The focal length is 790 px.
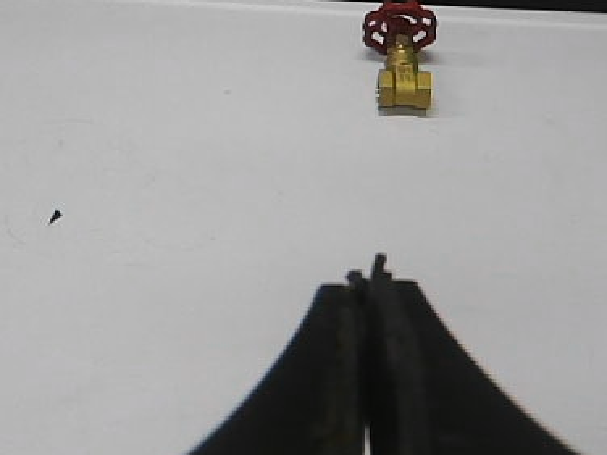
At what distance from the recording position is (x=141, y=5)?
583 millimetres

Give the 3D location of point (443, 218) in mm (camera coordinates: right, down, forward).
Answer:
(80, -5, 451)

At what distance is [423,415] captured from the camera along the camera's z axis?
8.3cm

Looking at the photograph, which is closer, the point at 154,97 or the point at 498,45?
the point at 154,97

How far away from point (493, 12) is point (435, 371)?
1.794 feet

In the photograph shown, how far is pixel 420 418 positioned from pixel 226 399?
11.85 inches

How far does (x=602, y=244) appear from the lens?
0.440 metres

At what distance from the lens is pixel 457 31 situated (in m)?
0.574

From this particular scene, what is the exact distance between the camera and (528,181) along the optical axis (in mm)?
472

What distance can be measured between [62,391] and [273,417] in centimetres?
31.3

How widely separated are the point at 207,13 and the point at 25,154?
0.178 m

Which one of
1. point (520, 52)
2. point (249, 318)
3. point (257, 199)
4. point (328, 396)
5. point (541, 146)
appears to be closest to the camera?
point (328, 396)

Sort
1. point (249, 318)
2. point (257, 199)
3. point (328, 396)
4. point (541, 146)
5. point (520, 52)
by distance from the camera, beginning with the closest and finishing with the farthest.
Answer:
point (328, 396)
point (249, 318)
point (257, 199)
point (541, 146)
point (520, 52)

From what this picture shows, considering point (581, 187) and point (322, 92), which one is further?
point (322, 92)

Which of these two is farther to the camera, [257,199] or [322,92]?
[322,92]

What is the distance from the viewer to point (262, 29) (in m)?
0.568

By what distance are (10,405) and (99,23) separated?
11.65 inches

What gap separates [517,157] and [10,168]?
301 millimetres

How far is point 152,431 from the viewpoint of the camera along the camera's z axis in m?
0.364

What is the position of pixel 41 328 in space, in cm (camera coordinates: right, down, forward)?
(-12.5, 4.7, 39.7)

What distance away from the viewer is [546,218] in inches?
17.81

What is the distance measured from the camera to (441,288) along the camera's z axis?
1.374 feet

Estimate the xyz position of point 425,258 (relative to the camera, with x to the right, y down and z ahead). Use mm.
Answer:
(66, 17, 431)
